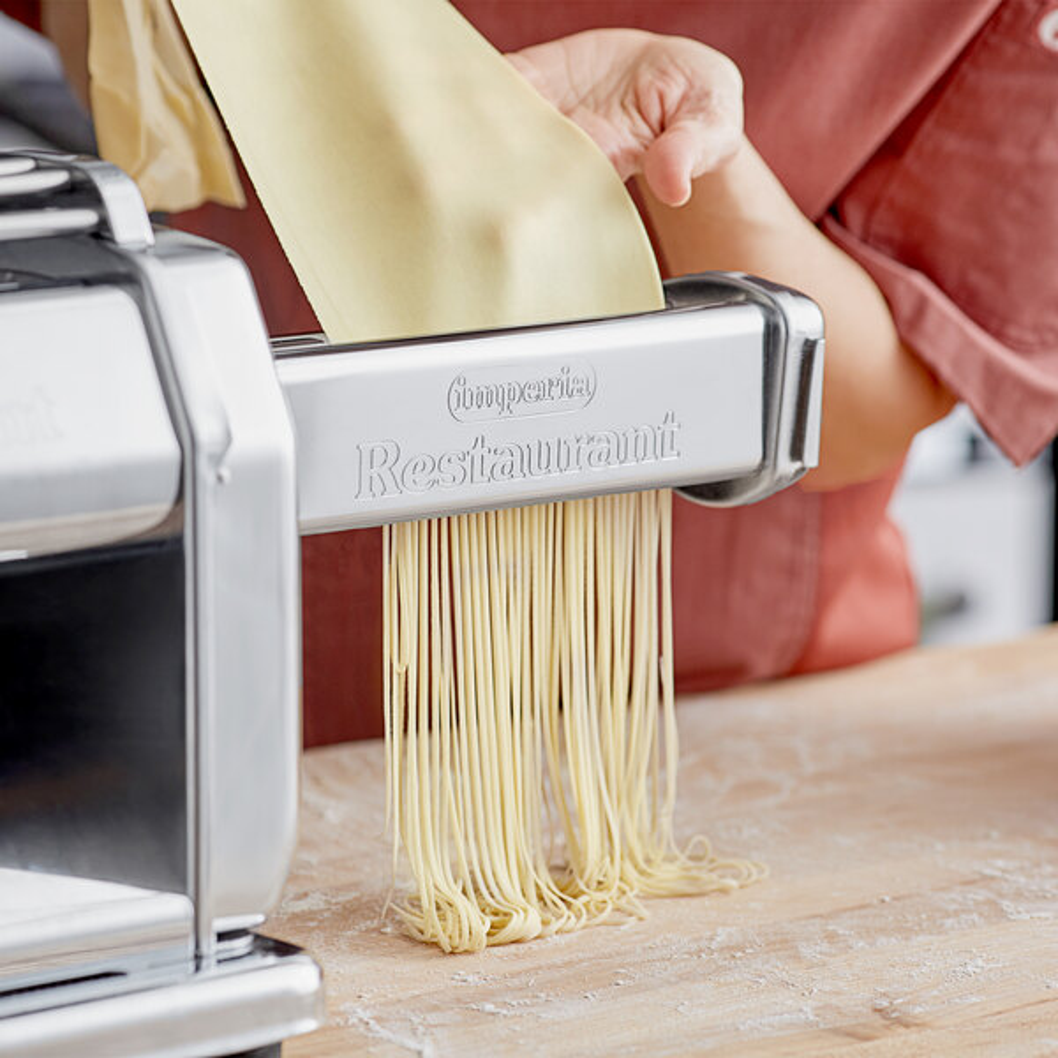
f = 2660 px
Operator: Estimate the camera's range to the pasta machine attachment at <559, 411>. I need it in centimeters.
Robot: In this image, the depth of the pasta machine attachment at <559, 411> is roughly 116.4 cm.
